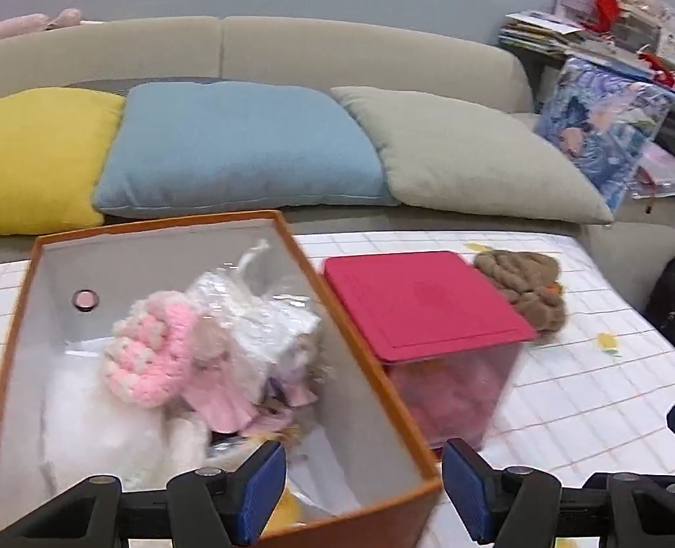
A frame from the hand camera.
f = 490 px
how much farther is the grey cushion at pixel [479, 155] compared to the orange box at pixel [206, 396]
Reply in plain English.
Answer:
With the orange box at pixel [206, 396] set to zero depth, the grey cushion at pixel [479, 155] sits at 42.8 cm.
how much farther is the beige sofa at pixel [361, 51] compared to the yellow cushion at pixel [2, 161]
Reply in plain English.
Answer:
With the yellow cushion at pixel [2, 161] set to zero depth, the beige sofa at pixel [361, 51] sits at 71.3 cm.
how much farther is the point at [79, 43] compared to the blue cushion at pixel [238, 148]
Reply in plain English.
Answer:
With the blue cushion at pixel [238, 148] set to zero depth, the point at [79, 43] sits at 40.8 cm.
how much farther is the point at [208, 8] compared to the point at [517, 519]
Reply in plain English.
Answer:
With the point at [517, 519] set to zero depth, the point at [208, 8] sits at 116.6 cm.
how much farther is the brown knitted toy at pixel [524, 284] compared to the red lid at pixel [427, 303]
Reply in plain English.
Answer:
With the red lid at pixel [427, 303] set to zero depth, the brown knitted toy at pixel [524, 284] sits at 17.4 cm.
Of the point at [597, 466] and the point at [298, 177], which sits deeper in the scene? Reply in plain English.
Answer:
Of the point at [597, 466] and the point at [298, 177], the one sitting further away is the point at [298, 177].
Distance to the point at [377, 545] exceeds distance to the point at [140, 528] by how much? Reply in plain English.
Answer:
The point at [377, 545] is farther from the camera than the point at [140, 528] by 12.6 cm.
